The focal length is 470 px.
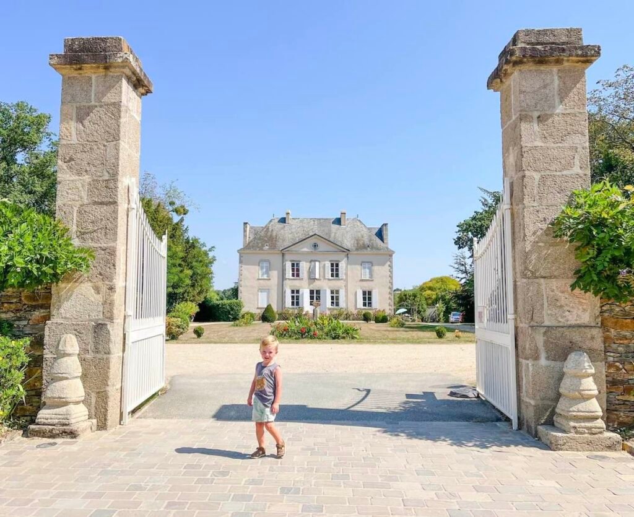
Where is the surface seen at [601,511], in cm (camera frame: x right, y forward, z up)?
(172, 285, -153)

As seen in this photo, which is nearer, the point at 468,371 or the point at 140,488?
the point at 140,488

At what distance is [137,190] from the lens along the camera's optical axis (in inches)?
210

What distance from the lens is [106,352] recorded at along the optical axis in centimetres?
466

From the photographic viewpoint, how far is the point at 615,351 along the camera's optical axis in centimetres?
454

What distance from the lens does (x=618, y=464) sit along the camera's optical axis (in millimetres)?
3725

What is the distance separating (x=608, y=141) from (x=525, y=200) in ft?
58.3

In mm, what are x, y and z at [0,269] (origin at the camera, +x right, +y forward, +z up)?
(-2809, 4195, -94)

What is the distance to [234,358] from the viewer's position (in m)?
11.8

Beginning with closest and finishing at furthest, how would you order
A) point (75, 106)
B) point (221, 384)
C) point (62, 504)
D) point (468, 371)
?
point (62, 504) < point (75, 106) < point (221, 384) < point (468, 371)

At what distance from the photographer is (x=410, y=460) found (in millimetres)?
3830

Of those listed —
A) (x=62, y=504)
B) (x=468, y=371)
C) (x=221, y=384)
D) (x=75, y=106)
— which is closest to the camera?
(x=62, y=504)

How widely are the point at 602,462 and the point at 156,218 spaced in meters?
21.9

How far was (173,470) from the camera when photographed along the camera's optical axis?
3551 mm

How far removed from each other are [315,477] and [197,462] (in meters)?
0.98

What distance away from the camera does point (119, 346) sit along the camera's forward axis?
4.82 meters

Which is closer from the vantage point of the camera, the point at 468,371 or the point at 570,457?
the point at 570,457

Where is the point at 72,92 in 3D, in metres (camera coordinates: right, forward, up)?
(-2.59, 4.99, 1.75)

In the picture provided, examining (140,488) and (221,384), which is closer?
(140,488)

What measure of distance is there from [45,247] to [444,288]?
3865 centimetres

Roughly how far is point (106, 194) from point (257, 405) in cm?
268

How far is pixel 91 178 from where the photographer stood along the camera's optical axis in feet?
16.1

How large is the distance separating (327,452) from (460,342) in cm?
1394
